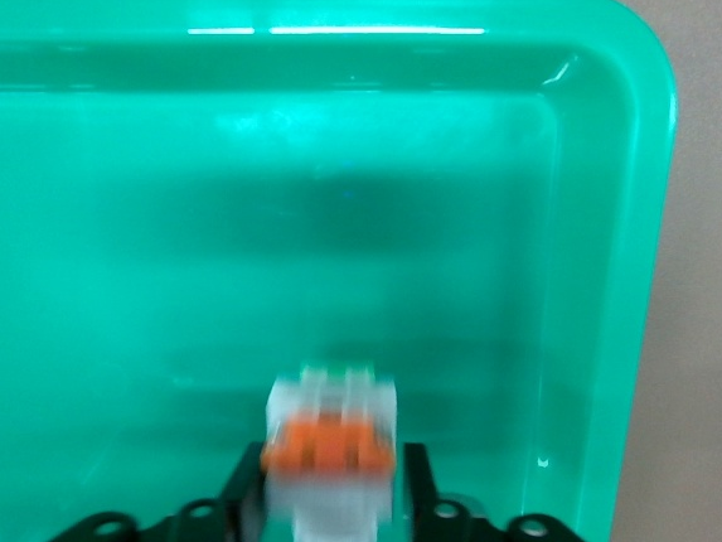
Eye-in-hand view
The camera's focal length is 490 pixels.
Q1. What's the depth to pixel [594, 66], in cm? Format: JSON
A1. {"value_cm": 14.3}

Q2. By what amount is the green tray at [590, 230] deeper than the white switch at [332, 445], in cm? Format: JSON
A2. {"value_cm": 3.5}

Q3. Need depth of pixel [625, 361] from the camera. Answer in cm. Format: JSON
A3. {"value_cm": 16.3}

Q4. Estimate, in the real 3D scene, the distance from the green tray at [590, 230] to the white switch at [332, 445]. Answer in cm. Format: JSON
A4. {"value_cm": 11.1}

